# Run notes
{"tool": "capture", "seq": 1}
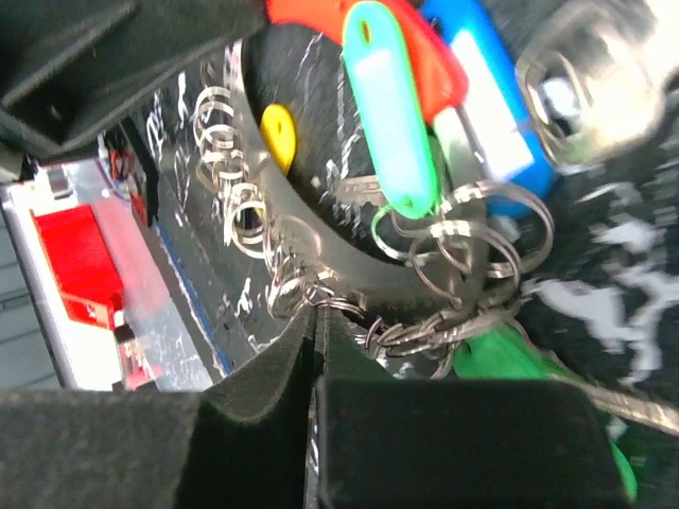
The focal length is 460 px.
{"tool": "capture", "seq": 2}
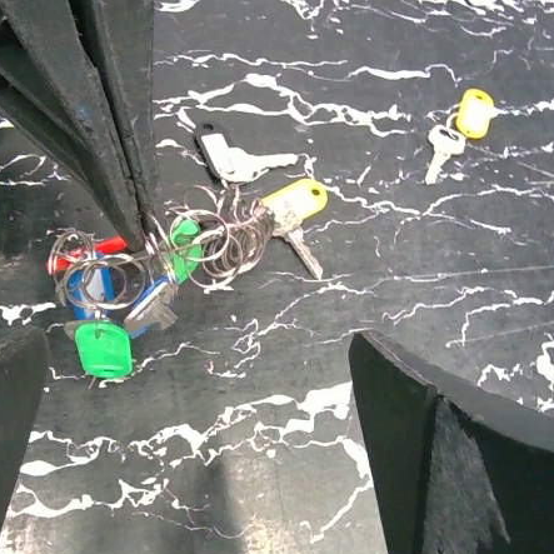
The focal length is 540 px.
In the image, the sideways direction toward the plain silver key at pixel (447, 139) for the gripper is right.
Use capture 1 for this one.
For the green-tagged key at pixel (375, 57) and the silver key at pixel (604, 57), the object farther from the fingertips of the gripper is the silver key.
